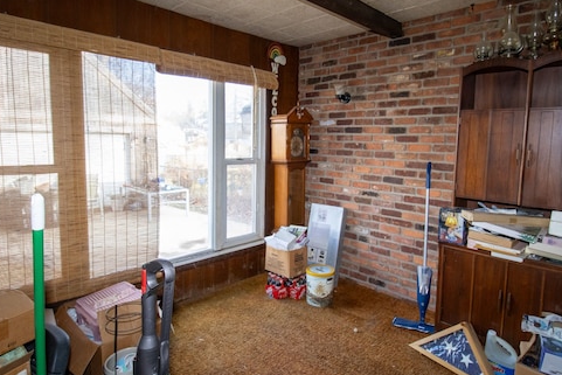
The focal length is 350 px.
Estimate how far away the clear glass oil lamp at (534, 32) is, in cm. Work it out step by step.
Endpoints: (538, 12), (531, 58)
Real span ≈ 29.7 cm
Apparent span = sqrt((538 - 531)^2 + (58 - 12)^2) = 47 px
Depth = focal length * real span / apparent span = 350 * 29.7 / 47 = 221.2 cm
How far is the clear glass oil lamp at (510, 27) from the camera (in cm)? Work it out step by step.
Endpoints: (510, 3), (510, 57)
Real span ≈ 35.1 cm
Apparent span = 57 - 3 = 54 px
Depth = focal length * real span / apparent span = 350 * 35.1 / 54 = 227.5 cm
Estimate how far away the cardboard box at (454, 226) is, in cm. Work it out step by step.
Endpoints: (452, 207), (452, 244)
Real span ≈ 25.5 cm
Apparent span = 244 - 207 = 37 px
Depth = focal length * real span / apparent span = 350 * 25.5 / 37 = 241.2 cm
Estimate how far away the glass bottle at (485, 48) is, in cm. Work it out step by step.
Endpoints: (483, 31), (483, 60)
Real span ≈ 19.9 cm
Apparent span = 60 - 31 = 29 px
Depth = focal length * real span / apparent span = 350 * 19.9 / 29 = 240.2 cm
